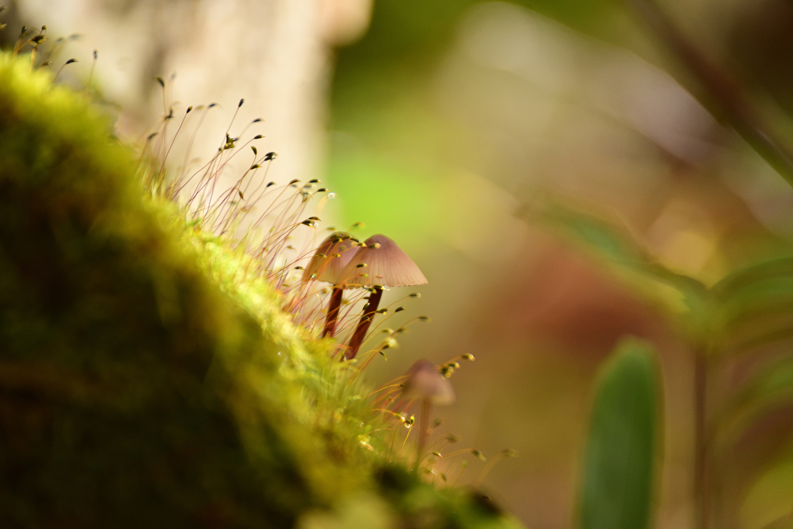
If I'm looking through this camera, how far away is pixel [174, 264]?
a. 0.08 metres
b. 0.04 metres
a
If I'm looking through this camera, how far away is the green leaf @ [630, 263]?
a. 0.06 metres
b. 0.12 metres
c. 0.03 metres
b
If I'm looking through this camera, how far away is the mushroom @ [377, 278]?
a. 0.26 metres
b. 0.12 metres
b
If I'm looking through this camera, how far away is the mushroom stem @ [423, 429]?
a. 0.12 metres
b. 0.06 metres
a
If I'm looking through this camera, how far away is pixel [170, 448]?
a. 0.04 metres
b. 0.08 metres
b
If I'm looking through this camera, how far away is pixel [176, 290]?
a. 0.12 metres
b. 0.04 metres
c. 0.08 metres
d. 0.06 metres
c
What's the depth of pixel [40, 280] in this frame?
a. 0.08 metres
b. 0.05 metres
a
